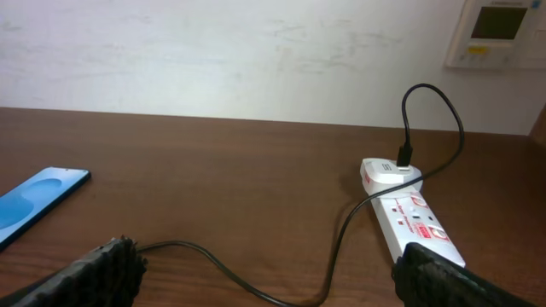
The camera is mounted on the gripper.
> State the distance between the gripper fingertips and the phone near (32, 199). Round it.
40 cm
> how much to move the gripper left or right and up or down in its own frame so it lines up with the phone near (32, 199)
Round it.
31 cm left, 13 cm down
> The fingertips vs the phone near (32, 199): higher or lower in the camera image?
lower
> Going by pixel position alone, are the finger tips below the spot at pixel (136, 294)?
no
